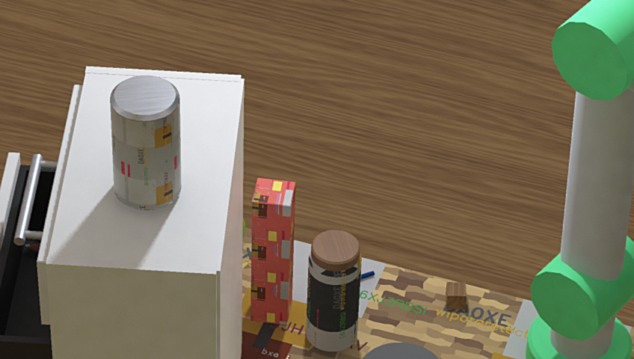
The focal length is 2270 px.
- How far away does the can seen at column 146, row 142 sit from the point where this was shot?
- 7.0 feet
- quick q: the point at column 273, row 28 farther from cam than the jar seen at column 333, row 290?
- Yes
- Identify the one closer to the camera: the point at column 633, row 304 or the box seen at column 272, row 250.
- The box seen at column 272, row 250
- Taking 5 feet as the threshold, is the point at column 291, row 136 beyond it from the camera?
- Yes
- How far into the scene is the cube seen at column 455, row 295, counting from the camera?
- 8.8 feet
- How far away does the point at column 235, row 322 sit from the point where this was shot?
- 8.0 feet
